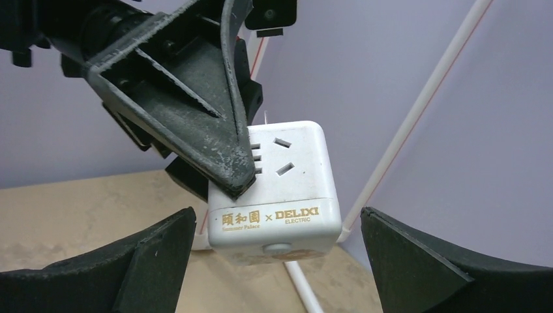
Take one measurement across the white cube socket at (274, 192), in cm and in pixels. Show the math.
True size ≈ 5.5 cm
Edges: (208, 199), (335, 187)
Apparent size = √((335 - 208)² + (199 - 187)²) = 128 px
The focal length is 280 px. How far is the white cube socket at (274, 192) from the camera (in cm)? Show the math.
Depth = focal length × true size / apparent size = 280 × 5.5 / 128 = 12.0 cm
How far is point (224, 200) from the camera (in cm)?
12.1
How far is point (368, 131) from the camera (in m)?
0.696
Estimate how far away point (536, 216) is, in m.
0.504
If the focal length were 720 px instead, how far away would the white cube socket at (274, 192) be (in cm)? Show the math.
Depth = focal length × true size / apparent size = 720 × 5.5 / 128 = 30.9 cm
